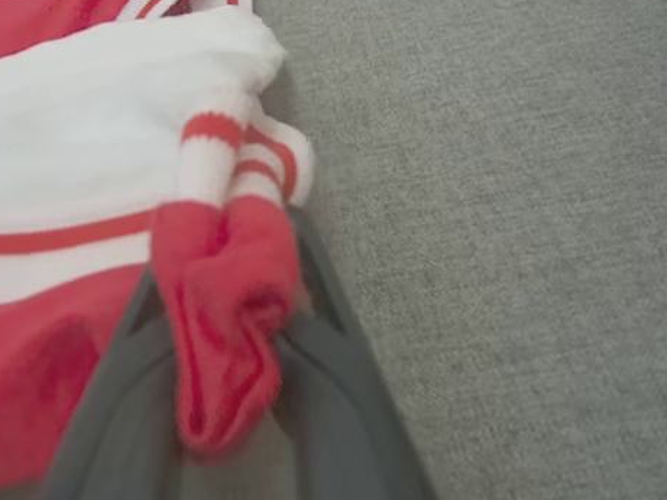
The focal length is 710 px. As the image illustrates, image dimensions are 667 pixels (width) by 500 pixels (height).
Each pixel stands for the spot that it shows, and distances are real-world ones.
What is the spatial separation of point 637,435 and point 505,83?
9.0cm

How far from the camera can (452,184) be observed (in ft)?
0.51

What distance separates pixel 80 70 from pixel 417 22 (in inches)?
3.61

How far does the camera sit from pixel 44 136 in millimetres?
158

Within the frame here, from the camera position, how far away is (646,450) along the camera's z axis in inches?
4.60

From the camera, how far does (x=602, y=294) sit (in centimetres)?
13.4

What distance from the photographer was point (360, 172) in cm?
16.0

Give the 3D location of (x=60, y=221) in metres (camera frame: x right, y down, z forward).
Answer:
(-0.055, -0.006, 0.140)

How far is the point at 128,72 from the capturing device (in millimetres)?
163

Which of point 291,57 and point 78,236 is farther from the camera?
point 291,57

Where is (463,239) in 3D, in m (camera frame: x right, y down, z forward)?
(0.026, -0.002, 0.145)

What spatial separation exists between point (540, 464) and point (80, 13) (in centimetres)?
18.3

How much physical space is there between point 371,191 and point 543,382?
5.4 cm

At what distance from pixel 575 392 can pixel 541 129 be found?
64 millimetres

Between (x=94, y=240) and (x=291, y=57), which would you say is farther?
(x=291, y=57)

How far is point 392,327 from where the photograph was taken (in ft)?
0.44

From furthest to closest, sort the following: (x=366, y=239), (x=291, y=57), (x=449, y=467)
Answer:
(x=291, y=57) > (x=366, y=239) > (x=449, y=467)

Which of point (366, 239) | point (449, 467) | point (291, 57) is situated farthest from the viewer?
point (291, 57)

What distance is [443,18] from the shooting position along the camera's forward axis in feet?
0.64

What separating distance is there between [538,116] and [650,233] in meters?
0.04

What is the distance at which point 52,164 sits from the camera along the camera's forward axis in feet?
0.50

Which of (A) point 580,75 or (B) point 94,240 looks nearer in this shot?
(B) point 94,240

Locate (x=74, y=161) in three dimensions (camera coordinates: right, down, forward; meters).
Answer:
(-0.056, -0.019, 0.151)
